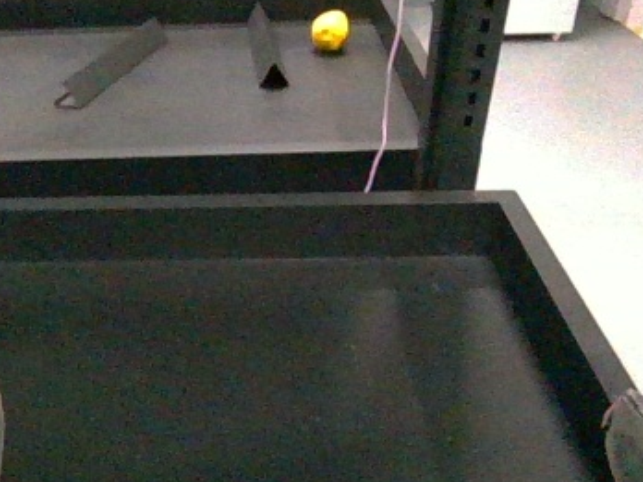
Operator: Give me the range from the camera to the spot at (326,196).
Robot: It's about 822 mm away.
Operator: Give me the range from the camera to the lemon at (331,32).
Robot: It's about 1383 mm away.
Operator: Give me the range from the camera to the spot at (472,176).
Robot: It's about 852 mm away.
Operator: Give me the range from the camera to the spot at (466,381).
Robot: It's about 684 mm away.
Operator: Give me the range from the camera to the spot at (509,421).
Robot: It's about 644 mm away.
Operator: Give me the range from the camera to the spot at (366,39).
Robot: It's about 1467 mm away.
